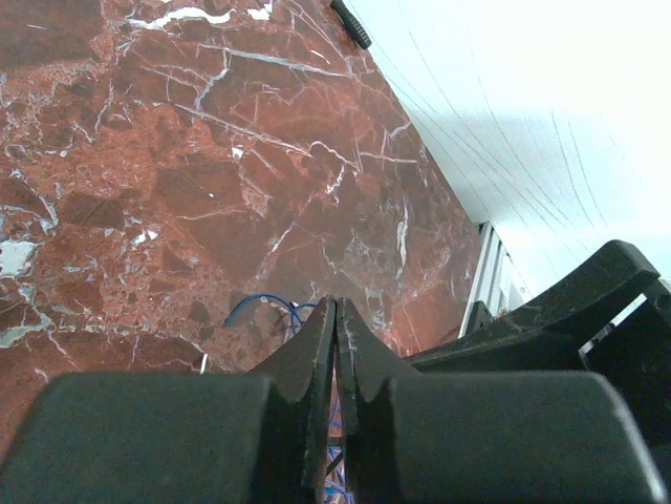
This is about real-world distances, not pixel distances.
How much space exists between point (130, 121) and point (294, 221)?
5.55 inches

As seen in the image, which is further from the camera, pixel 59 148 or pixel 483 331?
pixel 59 148

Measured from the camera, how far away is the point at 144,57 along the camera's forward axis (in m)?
0.288

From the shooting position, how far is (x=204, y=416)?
0.106 feet

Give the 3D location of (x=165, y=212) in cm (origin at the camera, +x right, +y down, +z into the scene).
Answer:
(-10.9, -2.6, 26.0)

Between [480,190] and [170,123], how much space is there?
1.797 feet

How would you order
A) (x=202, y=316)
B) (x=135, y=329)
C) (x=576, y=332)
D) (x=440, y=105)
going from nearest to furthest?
1. (x=576, y=332)
2. (x=135, y=329)
3. (x=202, y=316)
4. (x=440, y=105)

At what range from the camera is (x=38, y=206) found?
20.8cm

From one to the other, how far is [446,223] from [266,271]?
34.6cm

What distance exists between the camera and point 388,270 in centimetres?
43.0

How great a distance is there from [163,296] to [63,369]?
6.3 cm

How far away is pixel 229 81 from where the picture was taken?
345 mm

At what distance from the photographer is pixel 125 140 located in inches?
10.11

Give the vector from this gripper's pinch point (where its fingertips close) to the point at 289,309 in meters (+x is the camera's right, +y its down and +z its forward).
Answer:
(-0.029, 0.024, 0.162)

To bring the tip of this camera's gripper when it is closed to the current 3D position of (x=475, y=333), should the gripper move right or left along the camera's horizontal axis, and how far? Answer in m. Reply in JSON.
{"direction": "right", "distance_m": 0.067}

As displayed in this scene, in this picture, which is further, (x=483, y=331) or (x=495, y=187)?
(x=495, y=187)

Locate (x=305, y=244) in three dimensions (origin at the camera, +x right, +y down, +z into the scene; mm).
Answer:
(-26, -8, 349)

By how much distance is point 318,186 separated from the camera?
388mm

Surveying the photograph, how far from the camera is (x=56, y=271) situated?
8.06 inches

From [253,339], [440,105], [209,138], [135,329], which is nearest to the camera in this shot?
[135,329]

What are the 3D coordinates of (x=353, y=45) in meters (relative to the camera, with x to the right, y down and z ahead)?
(0.023, -0.279, 0.549)

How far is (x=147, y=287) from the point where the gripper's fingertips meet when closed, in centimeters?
13.5

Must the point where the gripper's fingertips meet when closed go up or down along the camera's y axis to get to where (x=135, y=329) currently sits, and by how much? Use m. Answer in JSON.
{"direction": "down", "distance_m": 0.024}

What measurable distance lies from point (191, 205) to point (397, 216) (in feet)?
0.875

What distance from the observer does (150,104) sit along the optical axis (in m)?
0.279

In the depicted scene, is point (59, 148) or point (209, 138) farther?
point (209, 138)

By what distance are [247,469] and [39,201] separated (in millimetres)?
236
